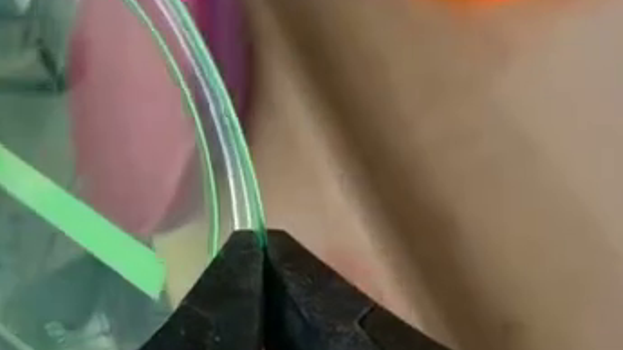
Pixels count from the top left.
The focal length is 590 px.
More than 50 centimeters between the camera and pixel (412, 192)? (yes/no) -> no
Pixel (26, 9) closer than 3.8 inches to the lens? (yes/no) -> no
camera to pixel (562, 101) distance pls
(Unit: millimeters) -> 222 millimeters
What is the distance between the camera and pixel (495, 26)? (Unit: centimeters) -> 24.0 centimeters
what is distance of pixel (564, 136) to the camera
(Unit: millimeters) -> 223 millimeters
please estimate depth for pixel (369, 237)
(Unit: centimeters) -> 23.8 centimeters
